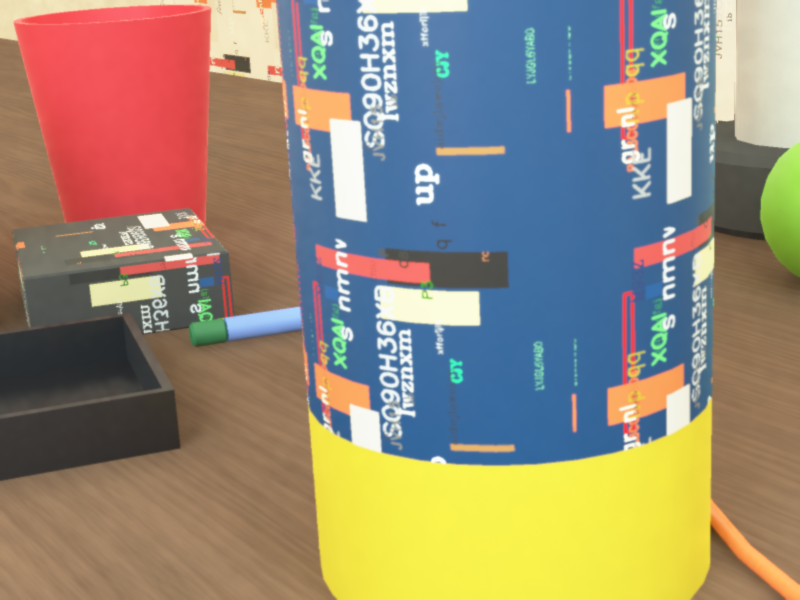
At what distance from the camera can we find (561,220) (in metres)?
0.24

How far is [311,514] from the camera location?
33.5 cm

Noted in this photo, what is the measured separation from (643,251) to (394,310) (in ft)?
0.16

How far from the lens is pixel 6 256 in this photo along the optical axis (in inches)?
23.75

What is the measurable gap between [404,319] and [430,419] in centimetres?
2.0

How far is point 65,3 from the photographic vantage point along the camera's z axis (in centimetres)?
406.4

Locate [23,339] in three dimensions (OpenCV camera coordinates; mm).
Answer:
(-120, 13, 436)

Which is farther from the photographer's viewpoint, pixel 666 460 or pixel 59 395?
pixel 59 395

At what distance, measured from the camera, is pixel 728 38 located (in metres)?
1.07

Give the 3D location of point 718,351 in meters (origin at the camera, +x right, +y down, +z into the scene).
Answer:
(0.101, 0.016, 0.433)

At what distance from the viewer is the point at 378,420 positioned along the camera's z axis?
266 mm

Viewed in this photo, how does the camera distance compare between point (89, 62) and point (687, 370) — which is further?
point (89, 62)

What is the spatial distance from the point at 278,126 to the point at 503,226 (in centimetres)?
67.4

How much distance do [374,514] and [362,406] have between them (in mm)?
23

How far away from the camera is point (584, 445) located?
259mm

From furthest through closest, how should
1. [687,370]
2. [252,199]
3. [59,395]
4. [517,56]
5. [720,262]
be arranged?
[252,199]
[720,262]
[59,395]
[687,370]
[517,56]

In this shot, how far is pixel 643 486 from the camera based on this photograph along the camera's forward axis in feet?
0.88
